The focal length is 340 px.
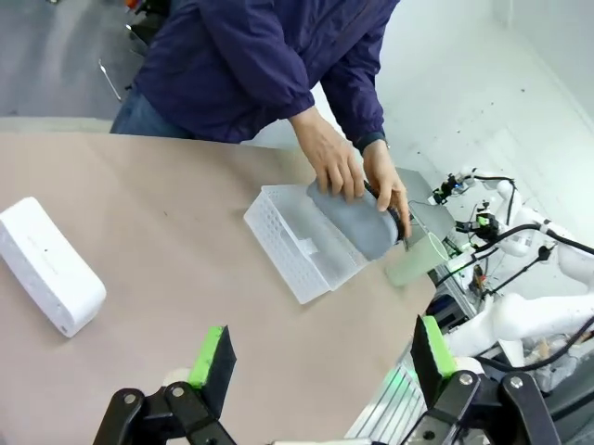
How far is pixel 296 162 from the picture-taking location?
35.94 inches

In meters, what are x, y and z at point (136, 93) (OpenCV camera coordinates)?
(-0.352, -0.296, 0.643)

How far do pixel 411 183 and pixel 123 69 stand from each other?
2164 mm

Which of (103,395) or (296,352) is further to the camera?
(296,352)

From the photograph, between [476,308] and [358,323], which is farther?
[476,308]

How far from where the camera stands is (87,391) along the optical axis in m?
0.26

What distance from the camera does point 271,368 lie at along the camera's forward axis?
44.3 centimetres

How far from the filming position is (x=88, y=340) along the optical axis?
0.961 feet

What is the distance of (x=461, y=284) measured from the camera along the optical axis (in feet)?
6.46

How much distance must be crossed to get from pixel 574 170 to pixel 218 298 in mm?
3575

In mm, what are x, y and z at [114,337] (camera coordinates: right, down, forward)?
(-199, 121, 317)

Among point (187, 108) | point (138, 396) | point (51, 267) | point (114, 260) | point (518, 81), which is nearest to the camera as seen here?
point (138, 396)

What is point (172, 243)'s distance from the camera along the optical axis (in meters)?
0.46

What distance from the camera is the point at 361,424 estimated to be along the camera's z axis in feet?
2.16

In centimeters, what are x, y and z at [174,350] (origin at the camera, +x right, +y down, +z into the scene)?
(-14.4, 14.6, 36.1)

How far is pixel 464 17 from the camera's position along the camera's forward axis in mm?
2509

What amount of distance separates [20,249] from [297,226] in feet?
1.79

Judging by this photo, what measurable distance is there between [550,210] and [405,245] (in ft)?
8.85

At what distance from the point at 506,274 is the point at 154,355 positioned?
10.688 ft

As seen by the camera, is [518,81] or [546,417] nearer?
[546,417]

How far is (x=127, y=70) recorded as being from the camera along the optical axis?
1.91 meters

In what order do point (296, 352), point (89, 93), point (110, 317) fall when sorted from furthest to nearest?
point (89, 93)
point (296, 352)
point (110, 317)

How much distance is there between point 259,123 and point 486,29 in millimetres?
3519
